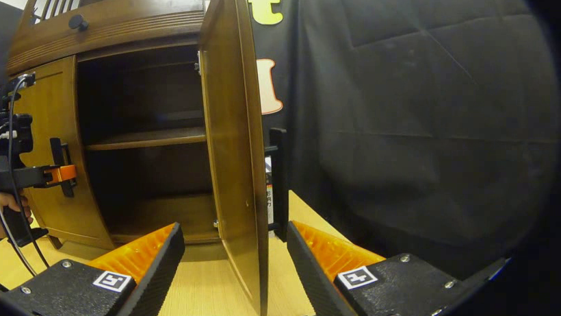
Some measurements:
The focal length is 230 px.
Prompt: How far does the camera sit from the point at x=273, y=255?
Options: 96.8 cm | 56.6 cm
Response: 56.6 cm

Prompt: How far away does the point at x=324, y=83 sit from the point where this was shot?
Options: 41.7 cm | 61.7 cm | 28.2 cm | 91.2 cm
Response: 91.2 cm

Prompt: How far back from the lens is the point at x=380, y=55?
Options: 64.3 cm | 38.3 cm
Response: 64.3 cm

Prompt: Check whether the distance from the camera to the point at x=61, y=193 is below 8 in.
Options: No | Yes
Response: No

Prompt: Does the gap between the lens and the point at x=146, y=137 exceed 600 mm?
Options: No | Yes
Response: No

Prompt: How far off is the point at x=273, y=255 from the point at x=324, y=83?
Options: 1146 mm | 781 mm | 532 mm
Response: 781 mm

